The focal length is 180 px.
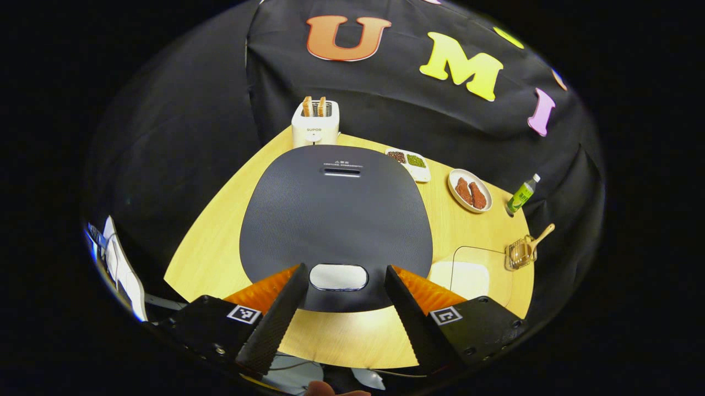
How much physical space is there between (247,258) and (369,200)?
152 mm

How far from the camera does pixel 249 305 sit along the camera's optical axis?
7.5 centimetres

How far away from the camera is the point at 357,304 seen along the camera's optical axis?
5.47 inches

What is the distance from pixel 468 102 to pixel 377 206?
68.0 centimetres

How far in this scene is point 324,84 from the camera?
0.526 m

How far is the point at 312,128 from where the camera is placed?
0.358 meters

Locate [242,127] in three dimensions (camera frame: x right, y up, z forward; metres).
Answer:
(-0.491, 0.380, 0.617)

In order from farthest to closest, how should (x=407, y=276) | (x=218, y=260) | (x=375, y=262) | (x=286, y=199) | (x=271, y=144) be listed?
(x=271, y=144) → (x=218, y=260) → (x=286, y=199) → (x=375, y=262) → (x=407, y=276)

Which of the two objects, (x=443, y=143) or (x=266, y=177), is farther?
(x=443, y=143)

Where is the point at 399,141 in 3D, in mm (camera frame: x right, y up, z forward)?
(202, 287, 687)

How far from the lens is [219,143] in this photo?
56.4 centimetres

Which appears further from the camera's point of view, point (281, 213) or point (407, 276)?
point (281, 213)

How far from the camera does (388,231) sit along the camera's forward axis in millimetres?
182

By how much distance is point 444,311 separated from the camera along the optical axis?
0.067 metres

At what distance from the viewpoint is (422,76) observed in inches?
17.46

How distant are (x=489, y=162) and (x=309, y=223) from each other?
88.9cm

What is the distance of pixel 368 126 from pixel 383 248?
0.628 m

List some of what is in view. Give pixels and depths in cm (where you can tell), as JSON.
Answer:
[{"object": "bench", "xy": [220, 242], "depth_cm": 29.2}, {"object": "divided dish", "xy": [408, 163], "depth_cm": 54.0}, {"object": "green bottle", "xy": [523, 193]}, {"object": "rice cooker", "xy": [336, 220], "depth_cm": 18.2}, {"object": "plate", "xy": [468, 190], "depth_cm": 51.0}, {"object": "flat pale board", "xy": [458, 275], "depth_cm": 30.4}]
